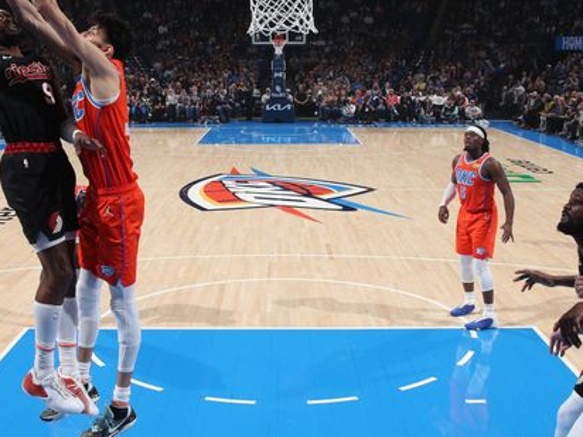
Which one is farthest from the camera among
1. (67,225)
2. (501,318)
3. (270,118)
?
(270,118)

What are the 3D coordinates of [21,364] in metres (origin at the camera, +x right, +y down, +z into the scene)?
(-2.08, 1.13, 5.92)

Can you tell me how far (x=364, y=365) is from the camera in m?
6.16

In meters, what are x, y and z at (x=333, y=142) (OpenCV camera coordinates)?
(1.10, -2.06, 21.09)

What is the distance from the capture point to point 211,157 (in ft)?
58.6

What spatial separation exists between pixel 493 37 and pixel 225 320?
29.0 metres

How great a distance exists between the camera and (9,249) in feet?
31.3

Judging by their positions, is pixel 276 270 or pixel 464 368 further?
pixel 276 270

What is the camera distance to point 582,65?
29.2 meters

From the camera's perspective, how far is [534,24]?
3348 cm

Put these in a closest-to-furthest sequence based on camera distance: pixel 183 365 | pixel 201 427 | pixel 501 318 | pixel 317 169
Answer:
pixel 201 427
pixel 183 365
pixel 501 318
pixel 317 169

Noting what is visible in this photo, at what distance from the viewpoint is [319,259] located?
9358mm

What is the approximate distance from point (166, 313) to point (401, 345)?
86.7 inches

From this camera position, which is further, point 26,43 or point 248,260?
point 248,260

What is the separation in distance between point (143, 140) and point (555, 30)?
19826mm

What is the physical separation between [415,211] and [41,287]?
885 centimetres

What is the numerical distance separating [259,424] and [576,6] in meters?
32.3

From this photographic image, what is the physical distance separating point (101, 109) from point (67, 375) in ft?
5.08

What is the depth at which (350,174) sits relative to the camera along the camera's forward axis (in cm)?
1574

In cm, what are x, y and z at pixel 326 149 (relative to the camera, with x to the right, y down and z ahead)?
(84, -173, 1946)

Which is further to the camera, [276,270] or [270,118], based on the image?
[270,118]

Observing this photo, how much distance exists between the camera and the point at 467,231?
7.00 m

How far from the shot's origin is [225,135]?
2294 centimetres
